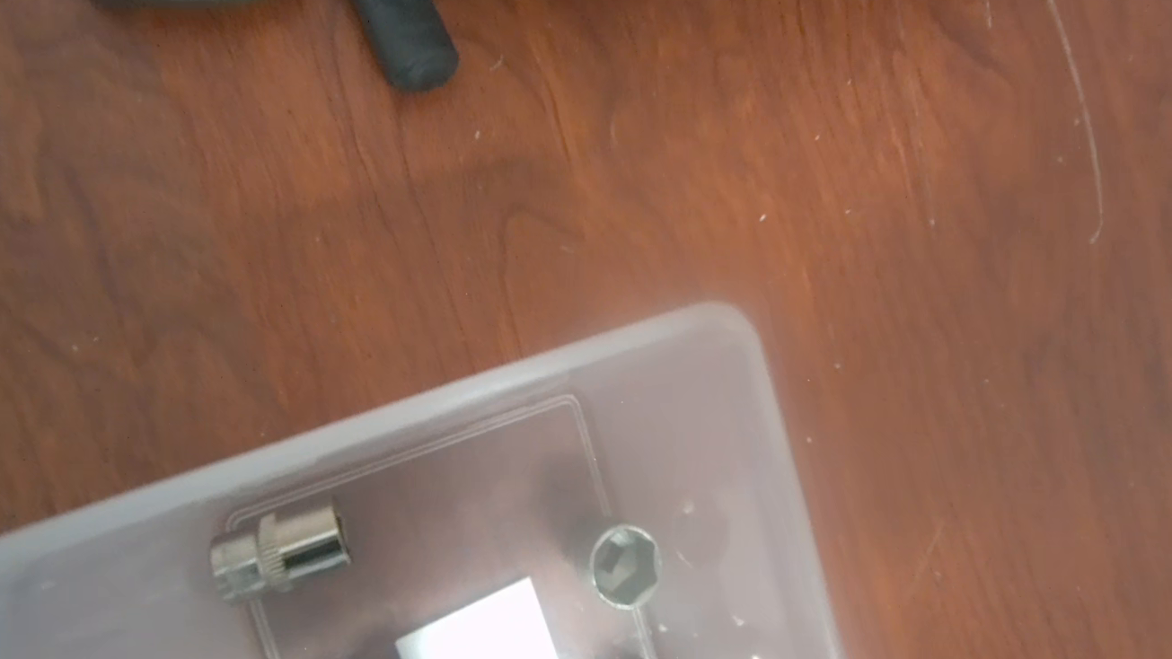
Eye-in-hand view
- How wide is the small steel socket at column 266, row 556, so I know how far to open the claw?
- 1.6 centimetres.
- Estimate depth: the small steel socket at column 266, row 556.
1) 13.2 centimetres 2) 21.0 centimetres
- 1
